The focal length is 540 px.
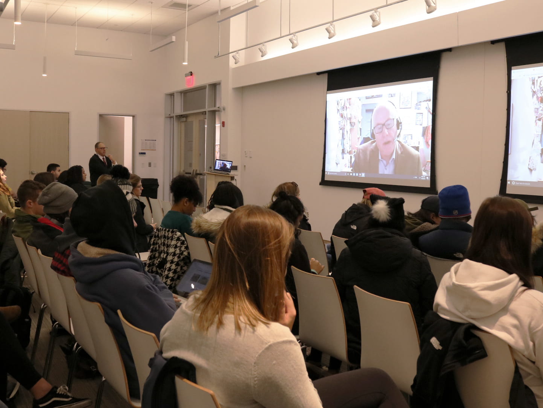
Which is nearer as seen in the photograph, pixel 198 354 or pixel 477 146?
pixel 198 354

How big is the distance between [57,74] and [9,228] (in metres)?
9.15

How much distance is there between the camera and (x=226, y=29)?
35.4 feet

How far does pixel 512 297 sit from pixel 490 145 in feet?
16.4

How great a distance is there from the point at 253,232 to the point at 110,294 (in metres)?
1.03

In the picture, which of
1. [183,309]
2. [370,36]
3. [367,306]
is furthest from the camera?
[370,36]

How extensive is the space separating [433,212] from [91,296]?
8.94 feet

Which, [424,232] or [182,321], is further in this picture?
[424,232]

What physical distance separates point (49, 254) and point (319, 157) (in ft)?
19.7

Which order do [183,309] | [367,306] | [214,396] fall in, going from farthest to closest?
1. [367,306]
2. [183,309]
3. [214,396]

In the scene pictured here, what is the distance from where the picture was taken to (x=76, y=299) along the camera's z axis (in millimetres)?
2385

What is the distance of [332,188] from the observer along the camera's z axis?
881 cm

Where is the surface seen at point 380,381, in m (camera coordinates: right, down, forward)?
(0.39, 0.63, 1.94)

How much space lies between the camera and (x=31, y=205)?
436 centimetres

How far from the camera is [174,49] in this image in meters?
13.2

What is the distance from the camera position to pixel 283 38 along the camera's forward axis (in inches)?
386

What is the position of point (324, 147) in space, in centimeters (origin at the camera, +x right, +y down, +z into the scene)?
(87, -91, 888)

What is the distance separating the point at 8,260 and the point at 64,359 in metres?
0.95

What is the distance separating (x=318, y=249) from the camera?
437 cm

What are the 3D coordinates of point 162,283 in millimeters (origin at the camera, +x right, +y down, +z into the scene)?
(-484, 350, 2394)

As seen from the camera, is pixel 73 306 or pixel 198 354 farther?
pixel 73 306

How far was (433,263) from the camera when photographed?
3303 mm

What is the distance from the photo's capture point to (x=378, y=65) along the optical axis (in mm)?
7795
